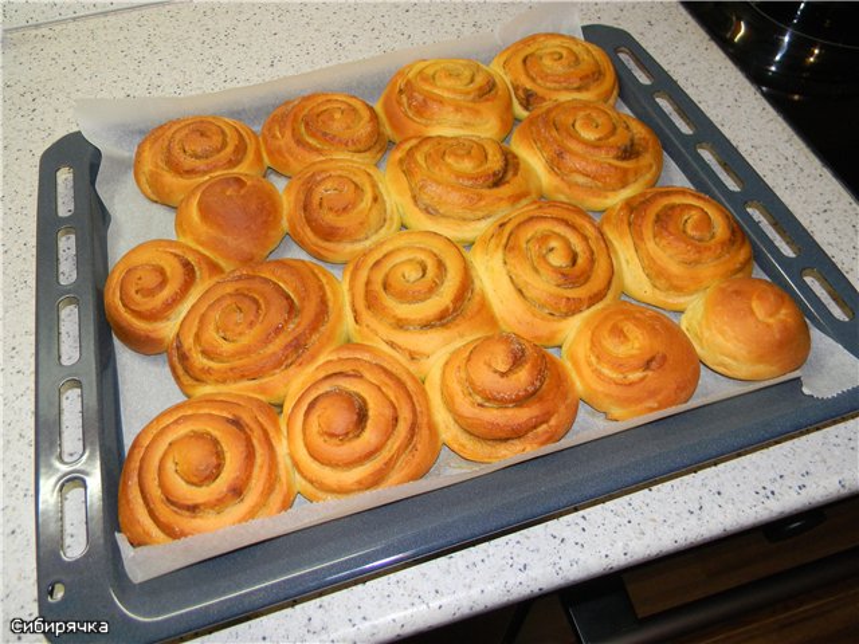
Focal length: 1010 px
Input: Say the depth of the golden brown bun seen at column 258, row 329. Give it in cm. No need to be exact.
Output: 61
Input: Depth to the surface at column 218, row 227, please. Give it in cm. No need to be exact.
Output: 65
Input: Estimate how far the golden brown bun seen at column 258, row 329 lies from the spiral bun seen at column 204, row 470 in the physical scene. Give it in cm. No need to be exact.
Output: 9
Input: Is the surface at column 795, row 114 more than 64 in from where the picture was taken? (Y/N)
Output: N
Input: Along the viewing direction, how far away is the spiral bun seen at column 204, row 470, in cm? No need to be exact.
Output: 56
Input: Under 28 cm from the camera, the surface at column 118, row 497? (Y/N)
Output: N
